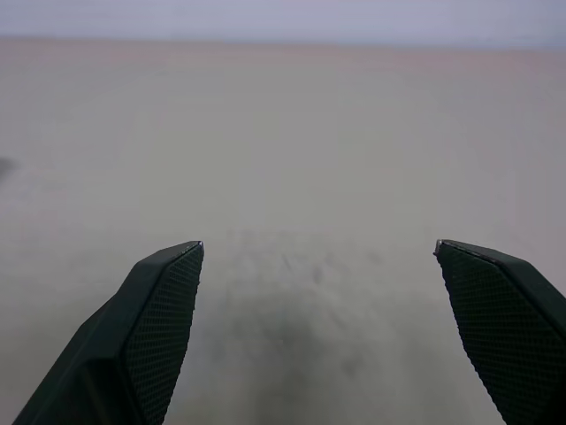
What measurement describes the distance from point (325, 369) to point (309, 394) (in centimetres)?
1.2

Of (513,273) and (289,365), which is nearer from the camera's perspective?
(513,273)

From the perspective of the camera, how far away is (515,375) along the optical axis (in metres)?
0.070

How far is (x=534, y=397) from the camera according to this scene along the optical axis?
0.065 metres

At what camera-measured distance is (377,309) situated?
15.1 cm

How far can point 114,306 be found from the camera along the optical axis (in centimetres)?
6.6

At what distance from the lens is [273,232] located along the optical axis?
0.184m

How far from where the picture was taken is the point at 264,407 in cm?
11.6

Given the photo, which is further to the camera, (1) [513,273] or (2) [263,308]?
(2) [263,308]

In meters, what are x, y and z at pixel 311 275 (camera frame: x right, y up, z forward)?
(0.016, -0.030, 0.164)

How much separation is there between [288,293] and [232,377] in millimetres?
45

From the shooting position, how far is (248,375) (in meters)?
0.125

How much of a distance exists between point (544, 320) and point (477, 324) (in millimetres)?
21

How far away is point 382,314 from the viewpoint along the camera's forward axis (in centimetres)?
14.9

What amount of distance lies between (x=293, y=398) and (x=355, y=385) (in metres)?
0.023

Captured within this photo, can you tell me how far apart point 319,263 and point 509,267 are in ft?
0.329

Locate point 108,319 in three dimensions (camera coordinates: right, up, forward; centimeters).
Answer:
(-3.1, -1.9, 6.3)

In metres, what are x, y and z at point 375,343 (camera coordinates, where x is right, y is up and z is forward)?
(0.039, -0.052, 0.139)

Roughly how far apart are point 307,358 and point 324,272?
4.4 cm

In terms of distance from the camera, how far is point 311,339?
0.140 meters

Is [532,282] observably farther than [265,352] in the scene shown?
No
